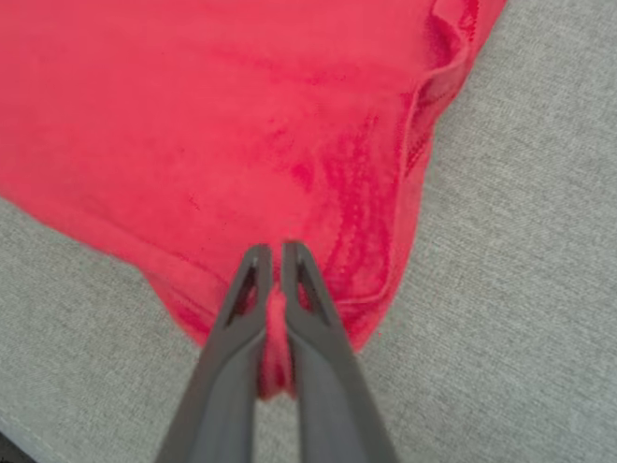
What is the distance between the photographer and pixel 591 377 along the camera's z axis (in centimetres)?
15.5

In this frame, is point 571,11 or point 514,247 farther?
point 571,11

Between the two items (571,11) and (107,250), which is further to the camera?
(571,11)

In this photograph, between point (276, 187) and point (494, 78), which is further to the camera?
point (494, 78)

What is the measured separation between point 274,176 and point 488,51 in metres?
0.098

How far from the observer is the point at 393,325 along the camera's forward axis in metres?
0.160

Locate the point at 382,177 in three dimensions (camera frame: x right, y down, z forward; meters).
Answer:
(0.024, -0.018, 0.155)

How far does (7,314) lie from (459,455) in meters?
0.175

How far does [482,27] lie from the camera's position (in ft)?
0.588

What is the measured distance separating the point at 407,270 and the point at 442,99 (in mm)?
62

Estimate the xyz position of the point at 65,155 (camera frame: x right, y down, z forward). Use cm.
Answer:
(-9.1, -2.9, 16.4)

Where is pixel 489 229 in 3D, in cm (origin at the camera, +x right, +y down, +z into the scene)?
(6.2, -0.1, 16.6)

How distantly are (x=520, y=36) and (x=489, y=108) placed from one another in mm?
35

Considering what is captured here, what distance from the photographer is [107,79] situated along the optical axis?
0.559ft

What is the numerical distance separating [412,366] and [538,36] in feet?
0.440

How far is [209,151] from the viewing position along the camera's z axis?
163 mm

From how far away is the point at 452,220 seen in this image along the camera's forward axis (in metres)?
0.167

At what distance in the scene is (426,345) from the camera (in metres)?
0.159

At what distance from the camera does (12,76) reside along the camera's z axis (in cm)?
17.1

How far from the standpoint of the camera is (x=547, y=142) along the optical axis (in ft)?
0.566

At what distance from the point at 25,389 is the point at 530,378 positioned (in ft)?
0.593
